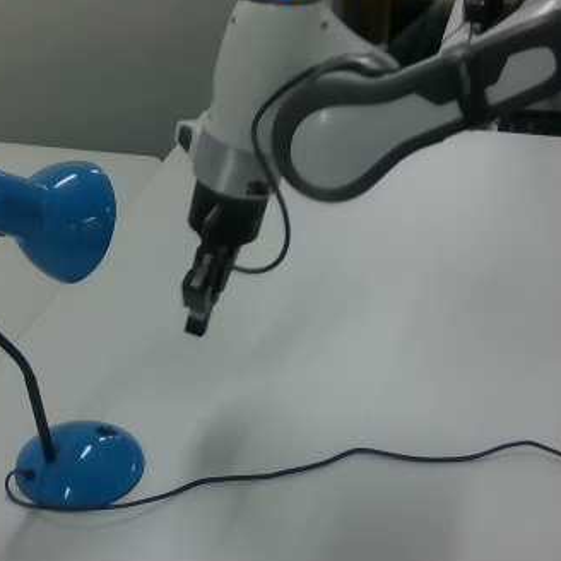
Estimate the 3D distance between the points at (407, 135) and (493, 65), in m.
0.08
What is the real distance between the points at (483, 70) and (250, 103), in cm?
21.2
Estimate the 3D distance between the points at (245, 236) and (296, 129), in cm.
18.8
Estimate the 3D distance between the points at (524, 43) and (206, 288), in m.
0.37
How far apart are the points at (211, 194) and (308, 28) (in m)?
0.18
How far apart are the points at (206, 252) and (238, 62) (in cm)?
19.2
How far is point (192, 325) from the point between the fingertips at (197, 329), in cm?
1.9
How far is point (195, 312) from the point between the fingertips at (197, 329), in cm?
3.2
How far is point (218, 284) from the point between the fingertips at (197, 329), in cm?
7.4
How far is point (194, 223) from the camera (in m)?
1.03
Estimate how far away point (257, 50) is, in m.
0.91
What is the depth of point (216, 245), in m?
1.03
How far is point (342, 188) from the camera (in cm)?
86.9
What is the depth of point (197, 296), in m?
1.05
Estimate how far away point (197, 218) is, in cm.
102.8
